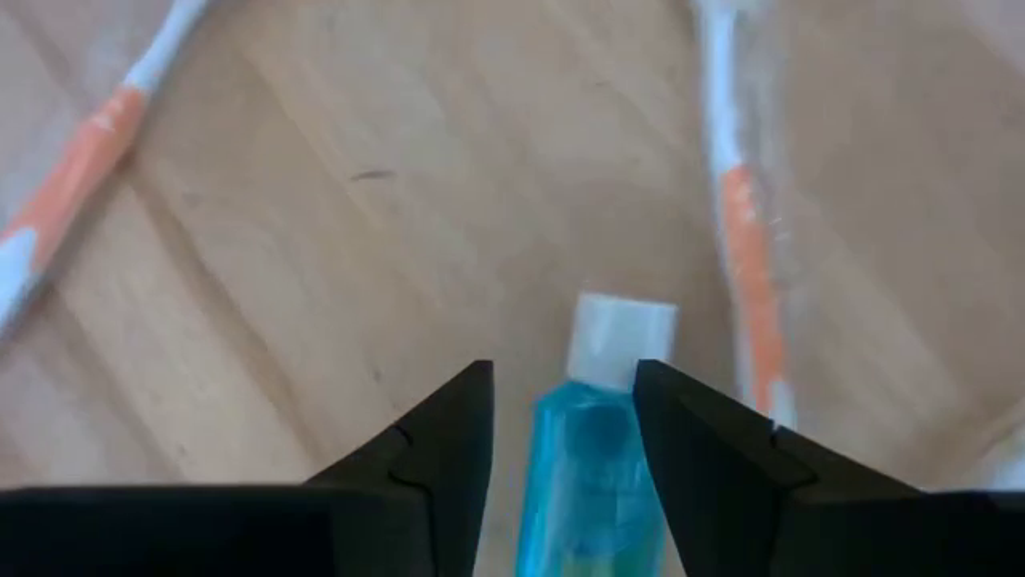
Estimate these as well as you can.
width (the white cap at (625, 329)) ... 2.2 centimetres
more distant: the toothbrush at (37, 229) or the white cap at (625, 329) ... the toothbrush
